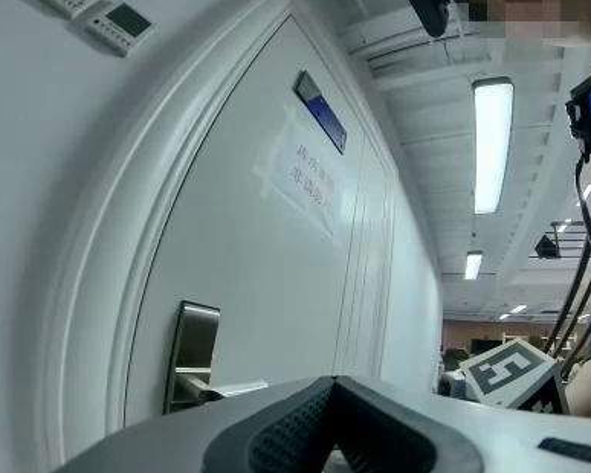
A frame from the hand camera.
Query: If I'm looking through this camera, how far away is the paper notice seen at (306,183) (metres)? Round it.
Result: approximately 0.62 m
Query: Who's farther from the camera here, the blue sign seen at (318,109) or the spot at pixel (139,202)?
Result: the blue sign seen at (318,109)
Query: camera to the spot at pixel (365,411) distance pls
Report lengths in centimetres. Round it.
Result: approximately 7 cm
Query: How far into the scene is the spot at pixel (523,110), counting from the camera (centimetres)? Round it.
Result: approximately 98 cm
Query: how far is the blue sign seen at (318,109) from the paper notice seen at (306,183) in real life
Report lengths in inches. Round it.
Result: approximately 11 in
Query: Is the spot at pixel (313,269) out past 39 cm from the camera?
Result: yes
